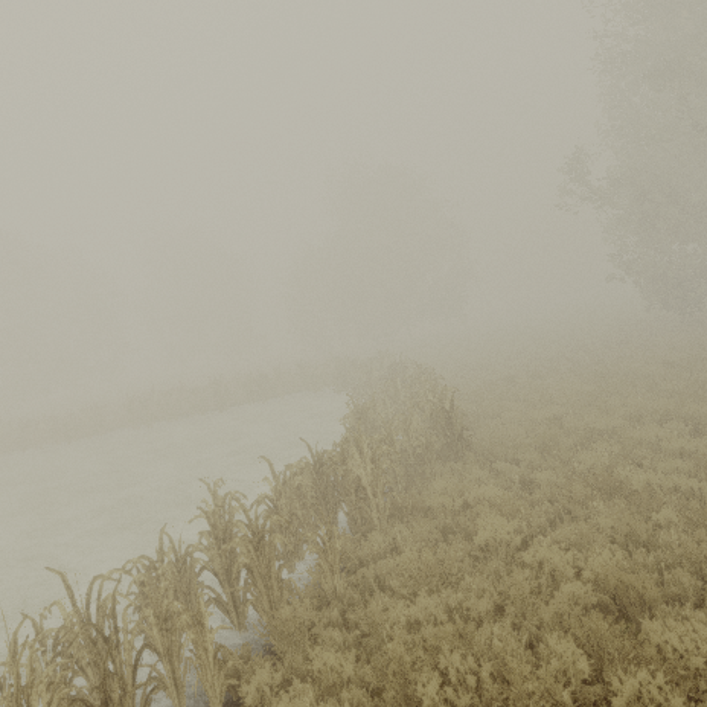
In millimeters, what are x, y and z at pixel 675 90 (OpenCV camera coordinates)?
(13182, -10896, 20031)

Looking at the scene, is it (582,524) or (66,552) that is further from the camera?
(66,552)

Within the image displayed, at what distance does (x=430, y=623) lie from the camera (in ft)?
21.0

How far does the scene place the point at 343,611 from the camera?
23.6ft

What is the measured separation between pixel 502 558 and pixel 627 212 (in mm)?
27615

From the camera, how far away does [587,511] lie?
876 cm

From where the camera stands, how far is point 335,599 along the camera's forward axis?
744 centimetres

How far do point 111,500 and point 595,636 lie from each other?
1508cm

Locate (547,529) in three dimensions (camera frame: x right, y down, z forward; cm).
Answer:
(305, 274, 842)

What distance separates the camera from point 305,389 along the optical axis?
1215 inches

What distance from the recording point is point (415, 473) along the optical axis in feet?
37.6

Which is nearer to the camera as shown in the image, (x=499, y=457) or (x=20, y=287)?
(x=499, y=457)

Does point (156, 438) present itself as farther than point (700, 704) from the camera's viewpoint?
Yes

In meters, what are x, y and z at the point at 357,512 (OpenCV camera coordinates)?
(0.02, 2.89, 9.47)

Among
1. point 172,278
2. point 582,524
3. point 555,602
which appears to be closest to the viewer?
point 555,602

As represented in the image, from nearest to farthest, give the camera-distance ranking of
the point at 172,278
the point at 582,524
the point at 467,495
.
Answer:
the point at 582,524 → the point at 467,495 → the point at 172,278
